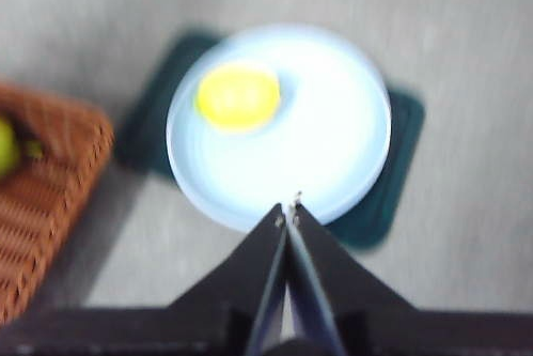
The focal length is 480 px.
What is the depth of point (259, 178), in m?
0.428
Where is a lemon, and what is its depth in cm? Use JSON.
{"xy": [239, 96], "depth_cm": 41.1}
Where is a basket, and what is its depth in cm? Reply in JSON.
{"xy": [13, 221], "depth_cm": 42.0}
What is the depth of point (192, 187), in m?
0.405
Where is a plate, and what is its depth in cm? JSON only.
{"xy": [333, 136], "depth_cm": 43.8}
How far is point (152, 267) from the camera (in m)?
0.403
